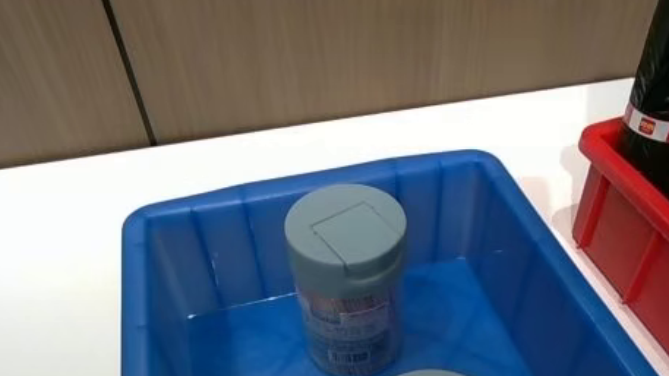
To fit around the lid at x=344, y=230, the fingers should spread 4.4 centimetres.
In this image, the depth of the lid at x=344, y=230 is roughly 21.7 centimetres.
